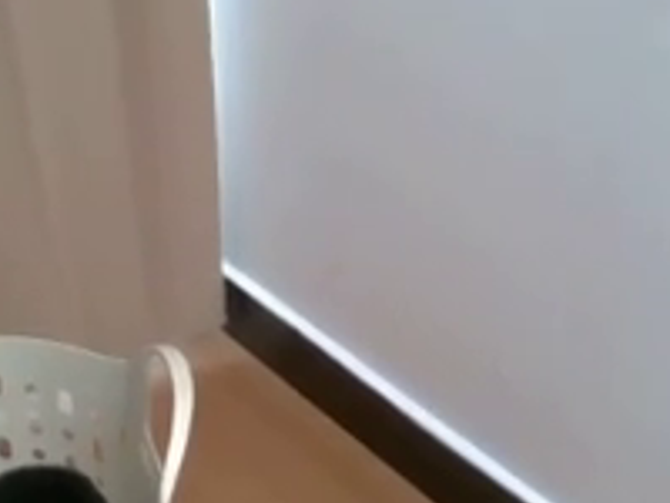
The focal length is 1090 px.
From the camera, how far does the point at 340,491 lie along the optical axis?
1.150 metres

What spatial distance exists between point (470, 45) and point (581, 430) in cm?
35.5

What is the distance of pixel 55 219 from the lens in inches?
45.86

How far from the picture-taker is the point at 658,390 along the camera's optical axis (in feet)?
2.963

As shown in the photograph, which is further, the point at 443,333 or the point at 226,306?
the point at 226,306

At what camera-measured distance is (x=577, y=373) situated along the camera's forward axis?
0.972m

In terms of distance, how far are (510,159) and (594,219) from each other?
0.304ft

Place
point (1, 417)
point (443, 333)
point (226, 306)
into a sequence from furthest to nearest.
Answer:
point (226, 306) > point (443, 333) > point (1, 417)

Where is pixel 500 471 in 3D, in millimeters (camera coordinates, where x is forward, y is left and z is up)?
(1092, -163, -220)

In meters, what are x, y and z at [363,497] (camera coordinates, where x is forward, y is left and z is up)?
(1.140, -0.028, -0.261)

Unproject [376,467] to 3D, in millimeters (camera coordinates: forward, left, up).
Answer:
(1179, -43, -236)

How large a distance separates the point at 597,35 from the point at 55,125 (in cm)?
55.8

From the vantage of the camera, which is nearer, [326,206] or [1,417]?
[1,417]

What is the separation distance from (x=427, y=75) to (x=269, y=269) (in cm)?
39.9

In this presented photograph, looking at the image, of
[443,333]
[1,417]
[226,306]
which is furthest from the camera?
[226,306]

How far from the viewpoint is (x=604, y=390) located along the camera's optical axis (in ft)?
3.128

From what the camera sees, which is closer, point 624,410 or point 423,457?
point 624,410

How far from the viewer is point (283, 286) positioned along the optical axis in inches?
51.34

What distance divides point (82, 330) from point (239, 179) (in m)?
0.257

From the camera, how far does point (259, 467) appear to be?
3.881ft

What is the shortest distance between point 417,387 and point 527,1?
0.446 meters

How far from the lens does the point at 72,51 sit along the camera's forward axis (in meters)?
1.091

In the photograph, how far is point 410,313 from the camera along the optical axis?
1.134m
